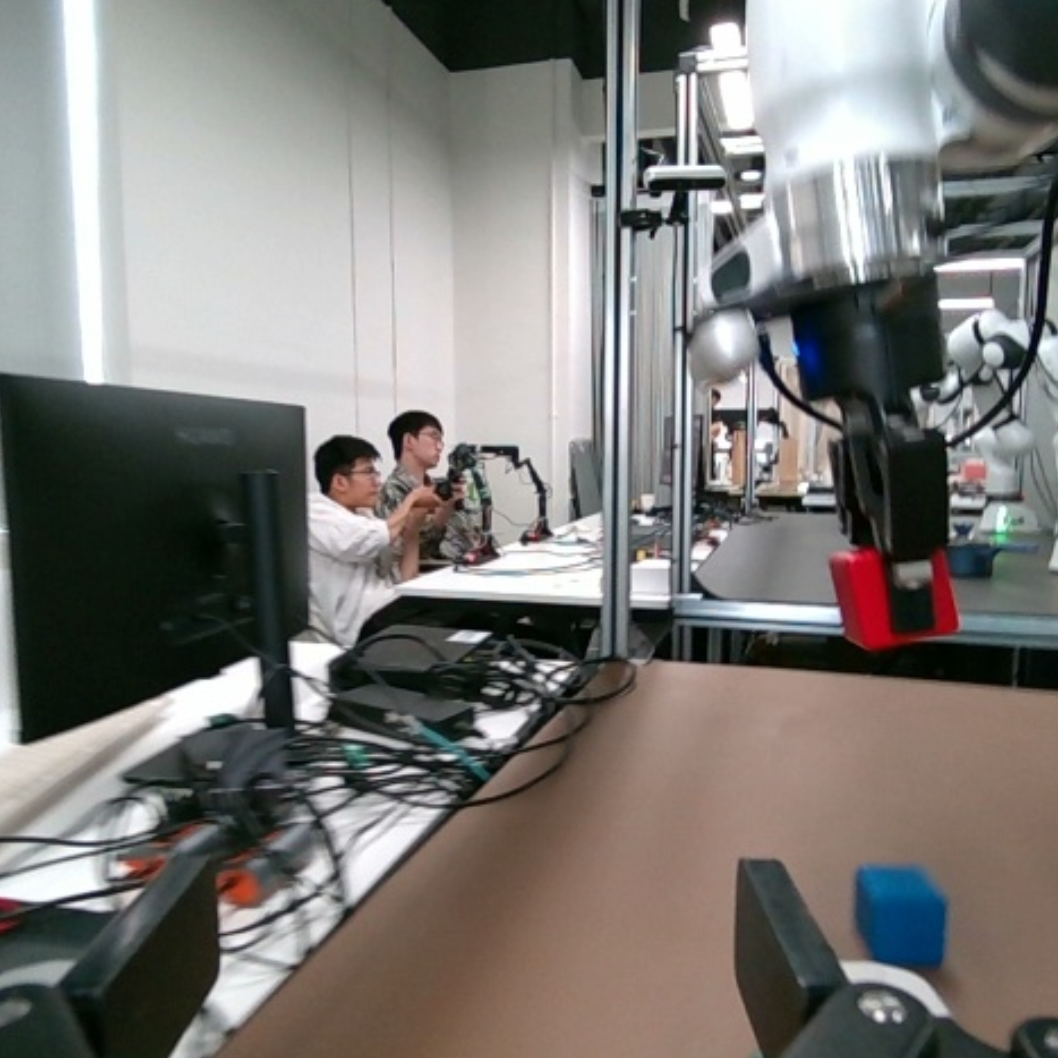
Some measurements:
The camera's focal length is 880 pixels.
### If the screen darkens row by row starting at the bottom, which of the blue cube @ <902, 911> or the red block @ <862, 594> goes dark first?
the blue cube

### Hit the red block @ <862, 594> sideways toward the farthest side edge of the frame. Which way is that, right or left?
left

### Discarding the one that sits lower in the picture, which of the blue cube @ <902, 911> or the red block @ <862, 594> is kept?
the red block

